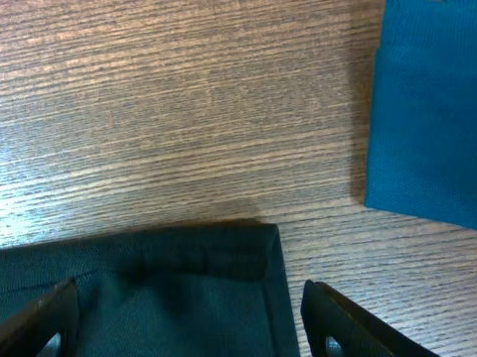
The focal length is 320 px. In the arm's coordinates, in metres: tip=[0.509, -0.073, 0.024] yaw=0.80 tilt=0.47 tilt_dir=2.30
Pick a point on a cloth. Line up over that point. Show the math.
Cloth: pixel (443, 152)
Where the gripper would land: (195, 269)
Offset right in the picture ~ 0.091 m
Offset up in the picture ~ 0.045 m
Picture right, in the arm's axes = (cos(yaw), sin(yaw)) = (cos(0.80), sin(0.80)) = (0.697, 0.717)
Picture up, in the arm's axes = (-sin(yaw), cos(yaw)) = (-0.717, 0.697)
Move = offset right * picture right + offset up * picture up = 0.091 * (0.697, 0.717) + 0.045 * (-0.717, 0.697) = (0.031, 0.097) m
Goal = tip + move = (0.509, -0.073) + (0.031, 0.097) = (0.540, 0.024) m
Length of the move = sqrt(0.031**2 + 0.097**2) = 0.102 m
Lined up to begin with (within 0.02 m)? 0.102 >= 0.02, so no
